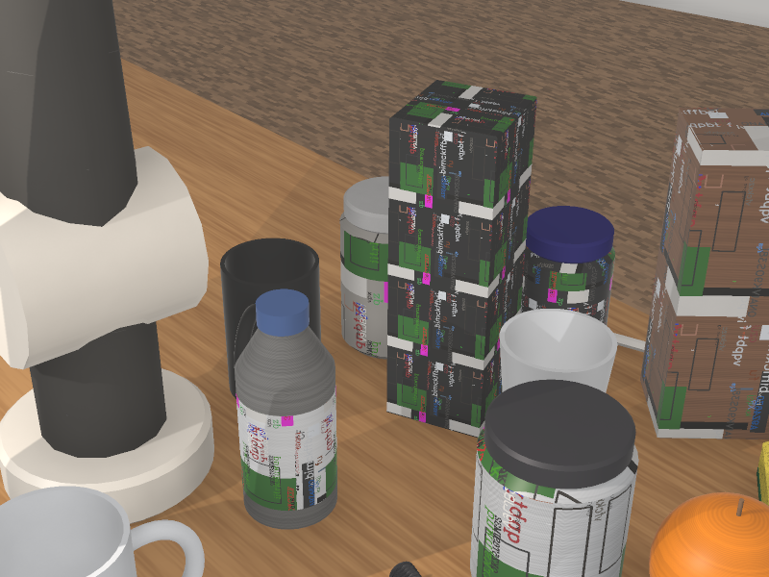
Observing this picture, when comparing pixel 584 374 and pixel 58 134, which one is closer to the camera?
pixel 58 134

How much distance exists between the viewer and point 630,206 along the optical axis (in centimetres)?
272.0

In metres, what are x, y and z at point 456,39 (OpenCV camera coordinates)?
(0.231, -0.802, 3.747)

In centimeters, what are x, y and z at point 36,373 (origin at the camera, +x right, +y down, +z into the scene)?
(-20.7, 5.0, 68.9)

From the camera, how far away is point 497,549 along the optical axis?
62.1 cm

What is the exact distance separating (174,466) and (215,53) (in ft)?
10.047

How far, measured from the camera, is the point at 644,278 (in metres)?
2.429

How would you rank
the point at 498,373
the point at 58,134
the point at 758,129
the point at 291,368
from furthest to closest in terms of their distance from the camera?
the point at 498,373
the point at 758,129
the point at 291,368
the point at 58,134

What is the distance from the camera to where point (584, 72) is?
3.493 meters

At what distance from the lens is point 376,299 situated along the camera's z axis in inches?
32.60

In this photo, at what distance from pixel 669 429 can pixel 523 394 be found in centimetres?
18.7

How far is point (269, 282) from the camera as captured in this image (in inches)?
32.49

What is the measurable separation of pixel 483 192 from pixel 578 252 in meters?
0.117

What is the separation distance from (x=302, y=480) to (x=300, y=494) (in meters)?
0.011

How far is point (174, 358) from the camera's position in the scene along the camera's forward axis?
85.9 centimetres

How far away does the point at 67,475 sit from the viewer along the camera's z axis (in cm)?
68.9

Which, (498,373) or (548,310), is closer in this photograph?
(548,310)
